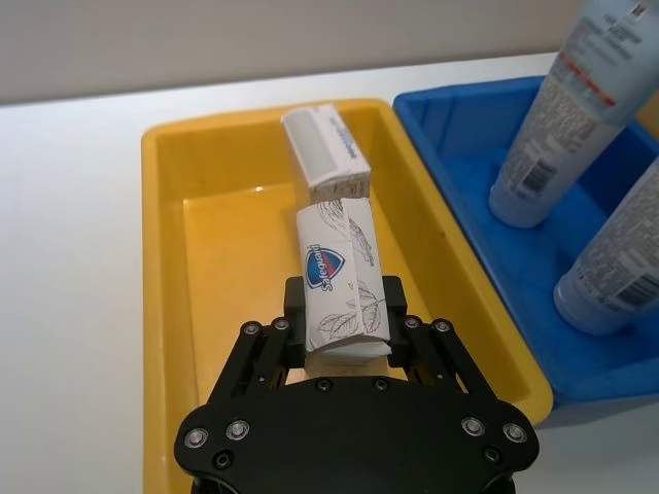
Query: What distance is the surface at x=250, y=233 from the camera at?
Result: About 0.328 metres.
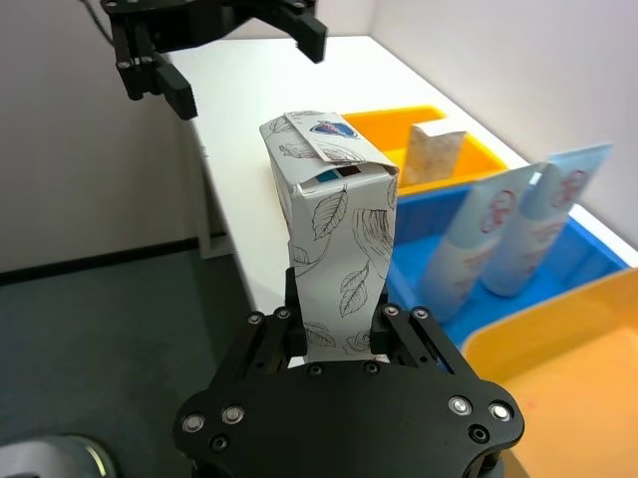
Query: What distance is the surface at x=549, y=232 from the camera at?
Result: About 0.357 metres.
